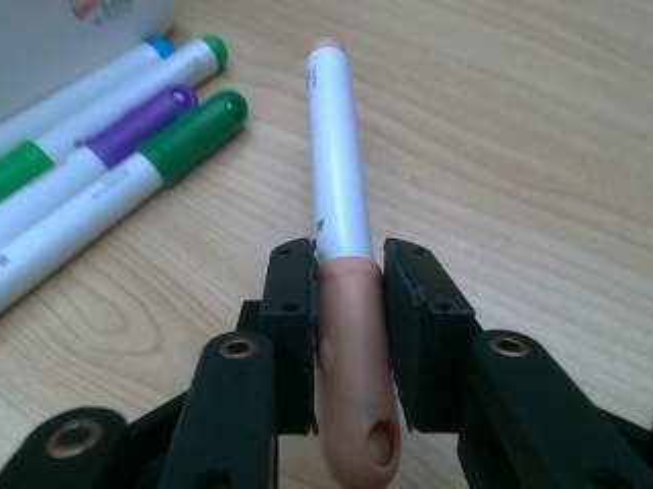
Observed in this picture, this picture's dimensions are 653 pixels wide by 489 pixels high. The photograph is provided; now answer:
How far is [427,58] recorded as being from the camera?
0.690 ft

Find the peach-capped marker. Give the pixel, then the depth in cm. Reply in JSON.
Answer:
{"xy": [341, 219], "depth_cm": 10.6}

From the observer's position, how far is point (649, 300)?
0.496 ft

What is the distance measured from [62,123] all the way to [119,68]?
3.5 cm

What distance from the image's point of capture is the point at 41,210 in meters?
0.14

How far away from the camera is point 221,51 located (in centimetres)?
19.0

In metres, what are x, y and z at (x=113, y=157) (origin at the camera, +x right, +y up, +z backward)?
(-0.076, 0.031, -0.155)

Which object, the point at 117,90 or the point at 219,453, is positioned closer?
the point at 219,453

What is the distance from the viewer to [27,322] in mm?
136

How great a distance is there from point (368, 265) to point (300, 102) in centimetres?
11.8

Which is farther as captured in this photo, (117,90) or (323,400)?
(117,90)

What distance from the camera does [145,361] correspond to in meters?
0.13

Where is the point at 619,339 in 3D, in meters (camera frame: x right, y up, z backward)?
(0.093, -0.030, -0.144)

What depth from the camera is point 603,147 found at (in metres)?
0.19

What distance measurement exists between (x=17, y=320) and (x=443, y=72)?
19.7 centimetres

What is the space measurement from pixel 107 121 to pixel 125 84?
20 millimetres

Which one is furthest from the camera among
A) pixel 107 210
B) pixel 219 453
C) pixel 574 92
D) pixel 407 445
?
pixel 574 92

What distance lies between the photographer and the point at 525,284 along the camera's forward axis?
15.2cm
